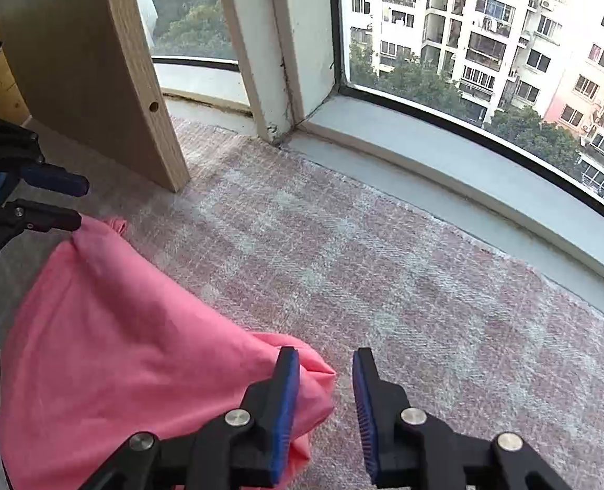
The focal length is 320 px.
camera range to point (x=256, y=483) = 2.4 in.
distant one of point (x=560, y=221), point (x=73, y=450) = Point (x=560, y=221).
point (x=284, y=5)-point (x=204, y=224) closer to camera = Point (x=284, y=5).
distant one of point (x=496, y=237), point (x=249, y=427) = Point (x=496, y=237).
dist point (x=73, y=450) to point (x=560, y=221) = 13.1 in.
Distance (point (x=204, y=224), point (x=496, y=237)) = 7.5 in.
